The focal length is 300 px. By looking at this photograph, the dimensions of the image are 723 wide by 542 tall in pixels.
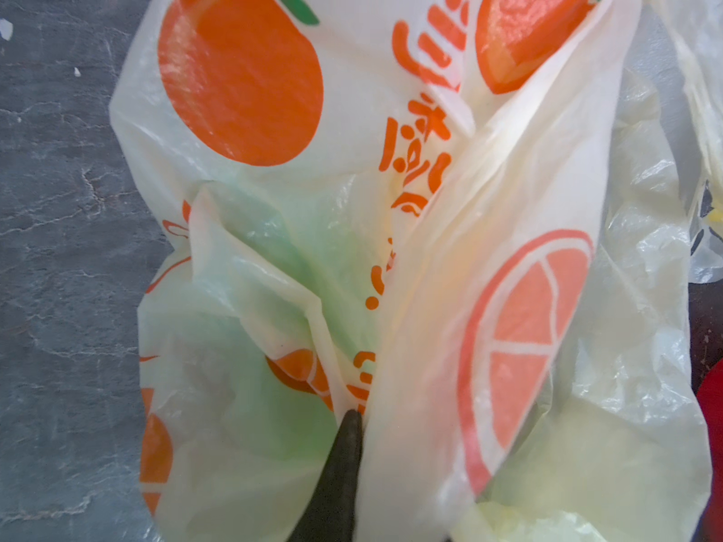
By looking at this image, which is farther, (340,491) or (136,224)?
(136,224)

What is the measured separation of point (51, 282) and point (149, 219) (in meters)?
0.045

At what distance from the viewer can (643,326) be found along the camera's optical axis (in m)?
0.154

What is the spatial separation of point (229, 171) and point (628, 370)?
20.0 centimetres

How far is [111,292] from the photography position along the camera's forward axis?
0.460 feet

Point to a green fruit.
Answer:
(283,262)

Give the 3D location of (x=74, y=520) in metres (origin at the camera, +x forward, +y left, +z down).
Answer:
(0.126, 0.112, 0.091)

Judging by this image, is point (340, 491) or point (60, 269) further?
point (60, 269)

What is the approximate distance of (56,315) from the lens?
0.440 feet

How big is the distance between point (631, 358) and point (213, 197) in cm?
20.3

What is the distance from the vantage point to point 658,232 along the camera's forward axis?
0.536 ft

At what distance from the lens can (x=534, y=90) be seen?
0.190 feet

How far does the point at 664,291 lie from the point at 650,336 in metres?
0.025

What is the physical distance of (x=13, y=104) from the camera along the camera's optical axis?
141 millimetres

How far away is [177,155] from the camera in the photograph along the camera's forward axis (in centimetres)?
8.9

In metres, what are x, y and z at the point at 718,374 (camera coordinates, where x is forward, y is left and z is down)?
(0.174, -0.210, 0.057)

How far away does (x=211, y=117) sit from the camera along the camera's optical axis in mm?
85

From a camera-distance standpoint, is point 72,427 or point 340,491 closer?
point 340,491
